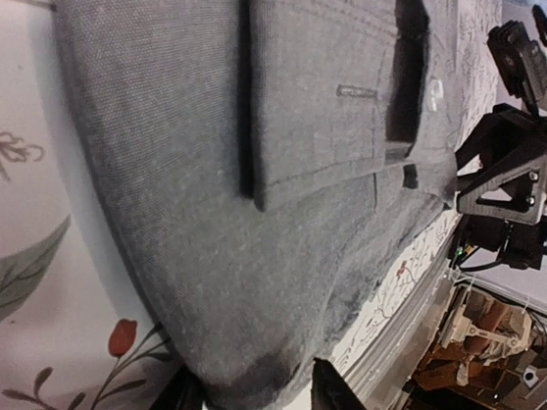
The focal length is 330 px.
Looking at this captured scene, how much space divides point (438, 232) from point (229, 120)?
1.049ft

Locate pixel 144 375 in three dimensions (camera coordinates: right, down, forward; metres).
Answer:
(-0.035, 0.046, 0.078)

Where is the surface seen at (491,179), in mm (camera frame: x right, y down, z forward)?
(151, -17, 197)

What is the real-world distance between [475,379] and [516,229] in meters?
4.370

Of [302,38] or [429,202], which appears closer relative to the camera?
[302,38]

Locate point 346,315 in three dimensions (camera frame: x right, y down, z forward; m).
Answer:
(0.035, 0.053, 0.152)

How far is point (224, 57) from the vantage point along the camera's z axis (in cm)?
6.2

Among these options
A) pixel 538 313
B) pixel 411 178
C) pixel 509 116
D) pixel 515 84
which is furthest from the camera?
pixel 538 313

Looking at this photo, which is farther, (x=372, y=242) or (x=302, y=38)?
(x=372, y=242)

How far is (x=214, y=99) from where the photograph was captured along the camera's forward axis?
0.063 metres

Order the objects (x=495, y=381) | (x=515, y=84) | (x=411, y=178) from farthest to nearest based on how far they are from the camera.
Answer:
(x=495, y=381), (x=515, y=84), (x=411, y=178)

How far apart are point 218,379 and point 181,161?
0.196 feet

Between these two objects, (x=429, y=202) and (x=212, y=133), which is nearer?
(x=212, y=133)

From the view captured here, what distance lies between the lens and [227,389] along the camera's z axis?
0.085m

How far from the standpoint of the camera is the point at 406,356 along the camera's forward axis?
47.2 cm

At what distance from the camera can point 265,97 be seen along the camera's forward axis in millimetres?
67

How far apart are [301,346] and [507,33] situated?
21.6 cm

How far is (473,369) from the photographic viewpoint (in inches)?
134.75

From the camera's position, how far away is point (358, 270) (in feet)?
0.503

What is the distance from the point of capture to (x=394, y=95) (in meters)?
0.108

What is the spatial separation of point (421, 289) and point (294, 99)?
34.1cm

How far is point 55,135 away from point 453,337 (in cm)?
152.6

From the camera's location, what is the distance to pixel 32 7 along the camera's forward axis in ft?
0.121
